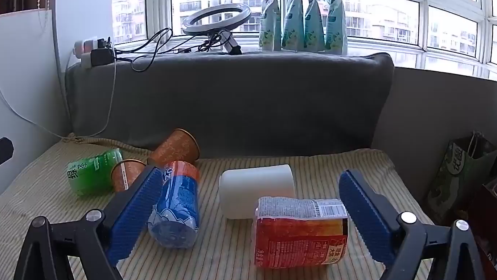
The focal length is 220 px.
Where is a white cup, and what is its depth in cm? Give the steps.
Position in the image: (240, 189)
Opposite edges: (218, 196), (294, 188)
Span in pixels = sqrt((294 - 218)^2 + (196 - 188)^2) = 76 px
Physical span ≈ 10.1 cm
Distance = focal length * physical span / span in pixels = 220 * 10.1 / 76 = 29.2 cm
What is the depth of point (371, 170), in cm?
37.6
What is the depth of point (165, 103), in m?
0.486
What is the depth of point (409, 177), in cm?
51.7
